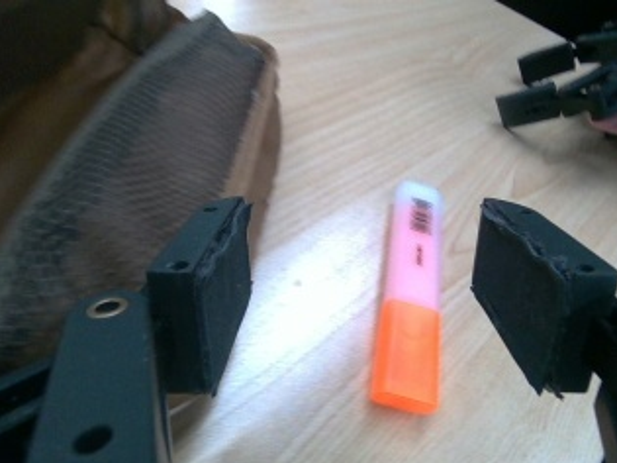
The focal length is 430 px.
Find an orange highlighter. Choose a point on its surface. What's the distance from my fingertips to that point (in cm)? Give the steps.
Where the fingertips would meet: at (355, 217), depth ≈ 10.8 cm
Orange highlighter: at (408, 348), depth ≈ 16.4 cm
Ahead = object depth - fingertip depth = 16.4 - 10.8 = 5.6 cm
Right of the fingertips ≈ 2.3 cm
Down from the fingertips ≈ 4.8 cm
Distance = √(ahead² + right² + down²) = √(5.6² + 2.3² + 4.8²) = 7.7 cm
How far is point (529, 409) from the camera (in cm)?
17.7
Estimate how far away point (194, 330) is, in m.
0.078
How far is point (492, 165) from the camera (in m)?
0.283
